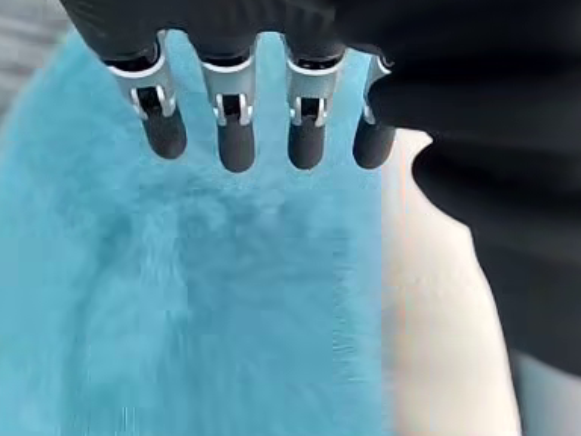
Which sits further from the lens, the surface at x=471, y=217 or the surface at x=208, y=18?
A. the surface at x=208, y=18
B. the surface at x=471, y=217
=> A.
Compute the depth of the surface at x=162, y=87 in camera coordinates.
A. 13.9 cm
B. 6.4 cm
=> A.
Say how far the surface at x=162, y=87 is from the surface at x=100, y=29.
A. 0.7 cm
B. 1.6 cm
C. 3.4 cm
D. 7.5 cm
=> C.
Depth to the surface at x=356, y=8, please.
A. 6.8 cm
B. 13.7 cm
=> A.
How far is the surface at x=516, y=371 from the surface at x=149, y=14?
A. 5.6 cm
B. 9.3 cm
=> B.
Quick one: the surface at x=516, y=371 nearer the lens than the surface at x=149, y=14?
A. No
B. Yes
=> B.
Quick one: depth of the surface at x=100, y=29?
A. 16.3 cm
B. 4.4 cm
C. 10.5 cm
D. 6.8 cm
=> C.
